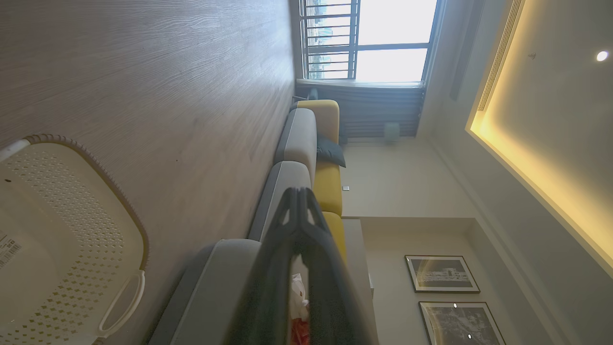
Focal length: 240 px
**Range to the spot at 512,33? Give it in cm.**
The camera is 269.9 cm from the spot at 512,33.

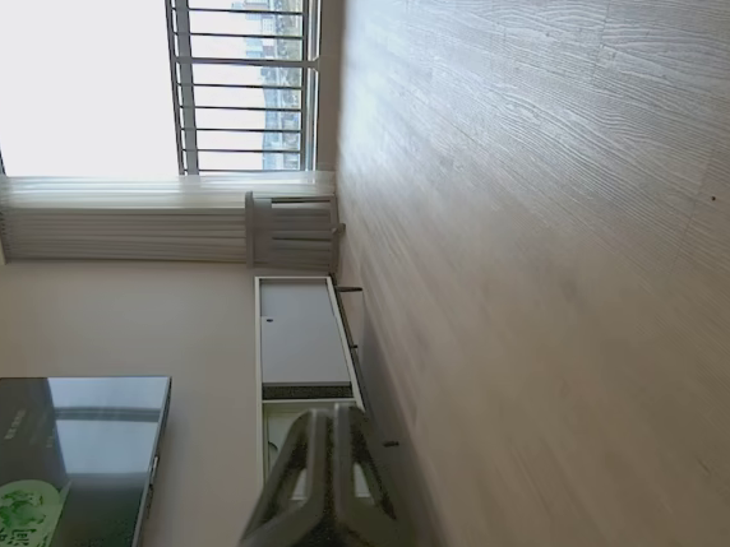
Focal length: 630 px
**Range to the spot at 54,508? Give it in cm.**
The camera is 193.9 cm from the spot at 54,508.

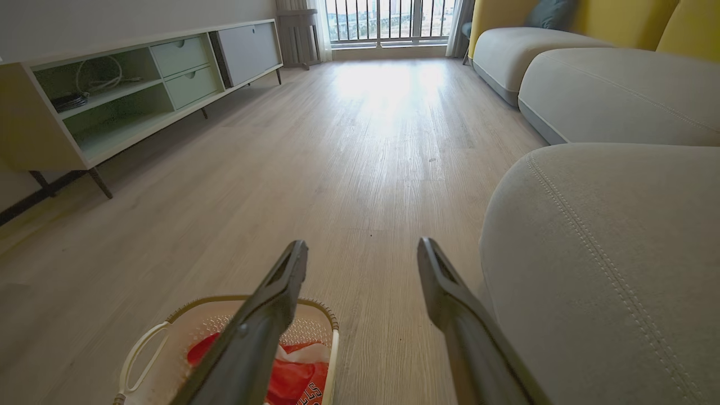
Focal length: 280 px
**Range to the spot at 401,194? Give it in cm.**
The camera is 98.2 cm from the spot at 401,194.

